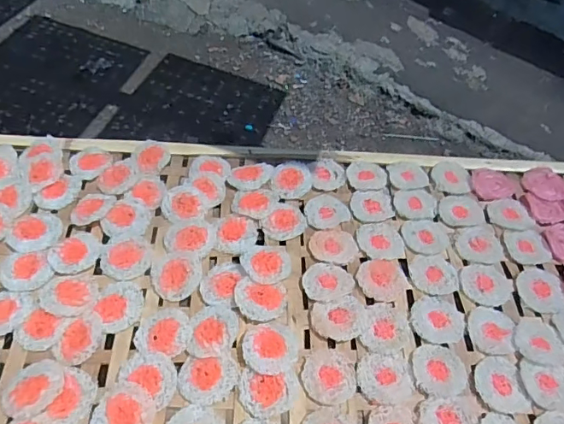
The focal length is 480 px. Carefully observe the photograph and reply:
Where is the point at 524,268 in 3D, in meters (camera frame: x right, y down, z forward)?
(0.335, 0.079, 0.670)

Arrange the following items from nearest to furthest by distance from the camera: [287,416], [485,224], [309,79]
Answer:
[287,416] < [485,224] < [309,79]

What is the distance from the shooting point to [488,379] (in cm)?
57.2

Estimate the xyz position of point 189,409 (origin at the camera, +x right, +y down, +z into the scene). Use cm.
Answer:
(-10.2, 21.7, 53.5)

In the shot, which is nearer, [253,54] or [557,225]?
[557,225]

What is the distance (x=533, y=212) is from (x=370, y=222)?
9.72 inches

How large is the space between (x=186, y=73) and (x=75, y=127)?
0.48 metres

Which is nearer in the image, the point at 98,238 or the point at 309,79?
the point at 98,238

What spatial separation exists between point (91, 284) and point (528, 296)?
56.8 cm

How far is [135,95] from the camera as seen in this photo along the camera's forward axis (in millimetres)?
1803

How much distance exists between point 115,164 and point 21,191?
133mm

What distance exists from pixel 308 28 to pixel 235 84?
0.40 metres

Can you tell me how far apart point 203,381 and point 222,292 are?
0.11 meters

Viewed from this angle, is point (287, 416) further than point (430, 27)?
No

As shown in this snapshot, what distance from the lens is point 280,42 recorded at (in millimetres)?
2025

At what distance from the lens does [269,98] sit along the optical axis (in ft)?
6.24

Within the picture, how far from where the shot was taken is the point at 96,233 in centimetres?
66.3

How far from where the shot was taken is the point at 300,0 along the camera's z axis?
206.7cm

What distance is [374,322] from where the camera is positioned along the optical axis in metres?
0.60

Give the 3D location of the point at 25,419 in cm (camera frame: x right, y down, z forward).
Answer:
(-27.1, 21.9, 51.2)

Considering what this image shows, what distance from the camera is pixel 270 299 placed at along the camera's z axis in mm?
612

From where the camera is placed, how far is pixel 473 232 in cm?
69.6

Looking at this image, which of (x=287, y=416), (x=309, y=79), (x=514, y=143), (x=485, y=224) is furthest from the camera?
(x=309, y=79)
